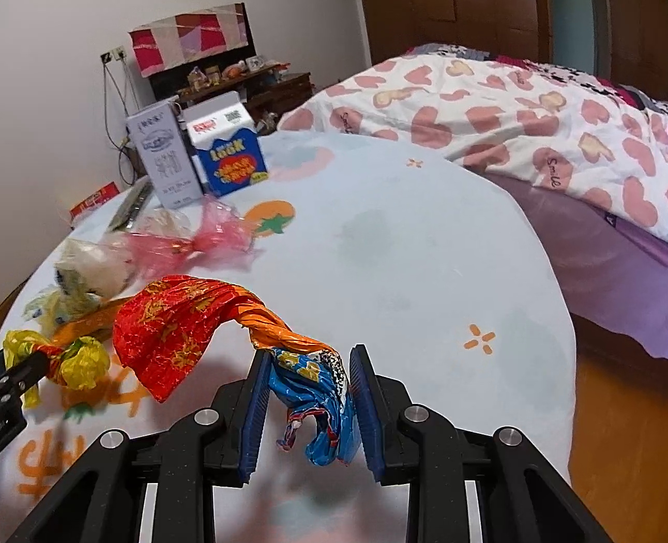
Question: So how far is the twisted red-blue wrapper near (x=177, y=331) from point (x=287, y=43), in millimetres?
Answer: 3165 mm

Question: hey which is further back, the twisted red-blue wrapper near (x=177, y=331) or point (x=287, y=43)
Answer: point (x=287, y=43)

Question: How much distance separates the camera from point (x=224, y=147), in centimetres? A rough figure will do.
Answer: 32 cm

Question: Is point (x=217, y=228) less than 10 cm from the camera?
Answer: no

